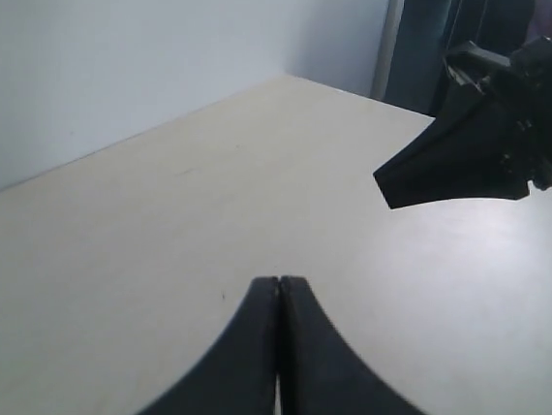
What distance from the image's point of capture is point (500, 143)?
0.765 feet

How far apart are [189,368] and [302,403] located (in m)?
0.383

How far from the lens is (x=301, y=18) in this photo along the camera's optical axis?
3.361ft

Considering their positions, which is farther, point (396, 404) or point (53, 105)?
point (53, 105)

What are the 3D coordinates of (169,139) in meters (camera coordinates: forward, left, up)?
(0.770, 0.172, 0.111)

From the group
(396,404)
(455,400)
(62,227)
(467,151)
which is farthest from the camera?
(62,227)

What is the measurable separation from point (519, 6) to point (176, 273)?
313.1 centimetres

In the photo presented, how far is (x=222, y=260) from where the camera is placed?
0.545 metres

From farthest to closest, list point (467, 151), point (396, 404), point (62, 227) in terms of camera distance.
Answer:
point (62, 227) > point (467, 151) > point (396, 404)

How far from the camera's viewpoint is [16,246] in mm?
545

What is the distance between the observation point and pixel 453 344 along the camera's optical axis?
468 millimetres

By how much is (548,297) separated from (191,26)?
2.085ft

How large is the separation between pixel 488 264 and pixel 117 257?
1.409 feet

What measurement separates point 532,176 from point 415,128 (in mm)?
660

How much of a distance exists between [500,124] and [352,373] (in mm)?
193

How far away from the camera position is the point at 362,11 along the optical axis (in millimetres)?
1243

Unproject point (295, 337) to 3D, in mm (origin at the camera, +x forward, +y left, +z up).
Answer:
(88, -4, -24)

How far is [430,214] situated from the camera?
643 millimetres

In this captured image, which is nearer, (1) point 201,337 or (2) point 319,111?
(1) point 201,337

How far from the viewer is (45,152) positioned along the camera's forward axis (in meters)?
0.650

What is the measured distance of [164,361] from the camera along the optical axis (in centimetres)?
43.5

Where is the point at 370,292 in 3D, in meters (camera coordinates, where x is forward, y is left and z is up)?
(0.518, -0.102, -0.091)

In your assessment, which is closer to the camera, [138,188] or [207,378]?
[207,378]
